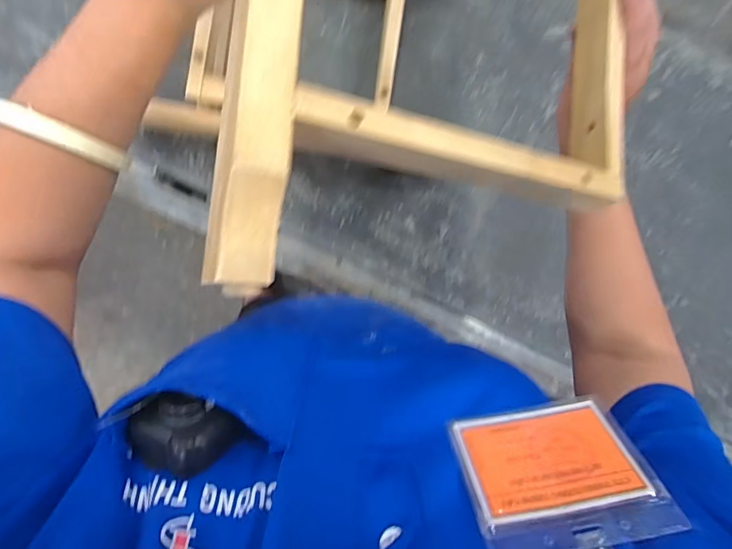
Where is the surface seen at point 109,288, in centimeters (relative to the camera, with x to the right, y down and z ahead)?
(-81.7, 4.3, 141.5)

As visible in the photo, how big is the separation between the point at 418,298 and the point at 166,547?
1.969 feet

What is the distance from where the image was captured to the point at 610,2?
37.4 cm

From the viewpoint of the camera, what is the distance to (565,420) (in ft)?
0.898

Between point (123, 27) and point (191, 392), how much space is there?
0.242 metres

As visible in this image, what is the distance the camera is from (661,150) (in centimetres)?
78.9

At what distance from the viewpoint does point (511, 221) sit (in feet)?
2.458

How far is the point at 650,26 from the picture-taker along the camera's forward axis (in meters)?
0.381

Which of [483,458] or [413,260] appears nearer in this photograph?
[483,458]

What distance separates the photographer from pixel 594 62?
38.1 centimetres

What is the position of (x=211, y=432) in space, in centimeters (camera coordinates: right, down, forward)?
(-7.8, 8.0, 22.4)

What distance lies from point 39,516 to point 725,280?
997 millimetres

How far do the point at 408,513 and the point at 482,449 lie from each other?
6.6cm

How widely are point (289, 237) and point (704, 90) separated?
78.6cm

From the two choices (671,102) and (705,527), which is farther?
(671,102)

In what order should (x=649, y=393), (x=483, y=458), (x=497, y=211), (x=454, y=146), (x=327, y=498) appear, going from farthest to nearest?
(x=497, y=211) → (x=649, y=393) → (x=454, y=146) → (x=483, y=458) → (x=327, y=498)

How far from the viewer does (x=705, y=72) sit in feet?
2.642

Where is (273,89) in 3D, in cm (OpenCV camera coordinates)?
(-5.2, -10.4, 25.1)

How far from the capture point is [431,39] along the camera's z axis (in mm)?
767

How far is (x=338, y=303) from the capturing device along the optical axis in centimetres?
43.3

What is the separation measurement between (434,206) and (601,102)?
39.4 cm

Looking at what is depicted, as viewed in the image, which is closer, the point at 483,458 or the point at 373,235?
the point at 483,458

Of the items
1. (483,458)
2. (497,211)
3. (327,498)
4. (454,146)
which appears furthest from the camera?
(497,211)
